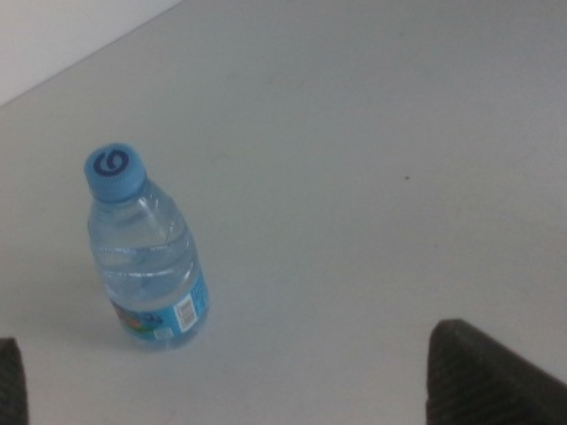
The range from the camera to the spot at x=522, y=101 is 589 millimetres.
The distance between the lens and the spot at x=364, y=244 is 502 millimetres.
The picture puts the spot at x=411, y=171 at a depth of 546 millimetres.
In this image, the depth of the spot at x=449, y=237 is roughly 502 millimetres.
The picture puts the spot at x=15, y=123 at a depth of 624 millimetres.
